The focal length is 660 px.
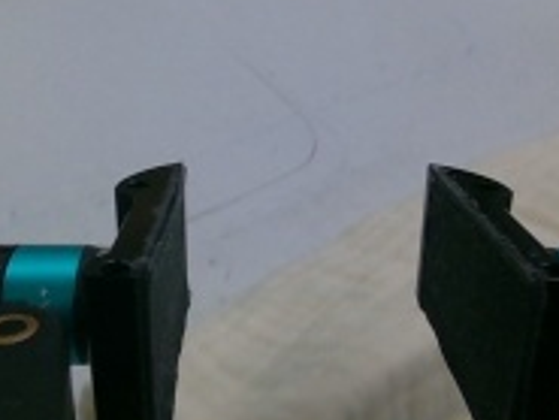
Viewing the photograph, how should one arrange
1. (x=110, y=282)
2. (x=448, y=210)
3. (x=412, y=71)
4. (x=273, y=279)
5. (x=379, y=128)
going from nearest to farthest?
(x=110, y=282) → (x=448, y=210) → (x=273, y=279) → (x=379, y=128) → (x=412, y=71)

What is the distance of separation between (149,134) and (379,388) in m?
0.127

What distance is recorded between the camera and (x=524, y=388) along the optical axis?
7.6 centimetres

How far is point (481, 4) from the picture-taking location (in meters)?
0.379

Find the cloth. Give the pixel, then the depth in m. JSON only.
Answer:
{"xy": [388, 355], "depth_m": 0.183}

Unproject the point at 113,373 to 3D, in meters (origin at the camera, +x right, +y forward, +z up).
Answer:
(-0.019, 0.075, -0.019)

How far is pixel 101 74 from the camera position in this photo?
0.874 feet

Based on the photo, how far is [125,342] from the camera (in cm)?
7.4

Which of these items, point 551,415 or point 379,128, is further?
point 379,128

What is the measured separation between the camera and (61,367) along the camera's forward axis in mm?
61

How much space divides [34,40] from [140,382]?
0.776 feet

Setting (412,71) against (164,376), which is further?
(412,71)

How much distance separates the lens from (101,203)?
0.709ft

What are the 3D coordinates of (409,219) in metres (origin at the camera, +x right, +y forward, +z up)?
(0.046, 0.239, -0.003)

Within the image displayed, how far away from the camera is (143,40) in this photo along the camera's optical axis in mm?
289

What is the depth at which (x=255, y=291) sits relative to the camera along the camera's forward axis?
20.2 cm

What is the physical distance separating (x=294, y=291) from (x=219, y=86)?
0.109 meters

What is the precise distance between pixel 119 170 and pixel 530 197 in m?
0.149
